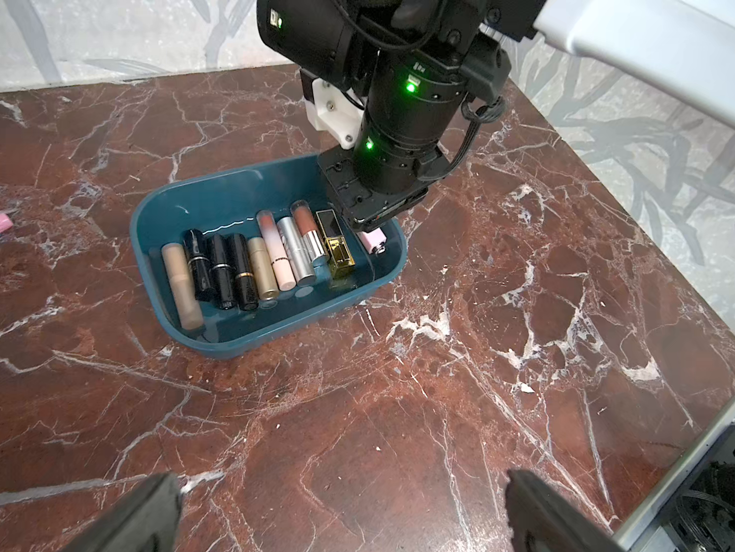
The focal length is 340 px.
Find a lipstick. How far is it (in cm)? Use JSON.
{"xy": [267, 223], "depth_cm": 37.9}
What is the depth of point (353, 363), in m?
0.354
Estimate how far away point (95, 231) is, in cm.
35.1
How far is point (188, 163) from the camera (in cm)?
41.4
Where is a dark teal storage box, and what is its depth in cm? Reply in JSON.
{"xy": [213, 203], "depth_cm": 35.4}
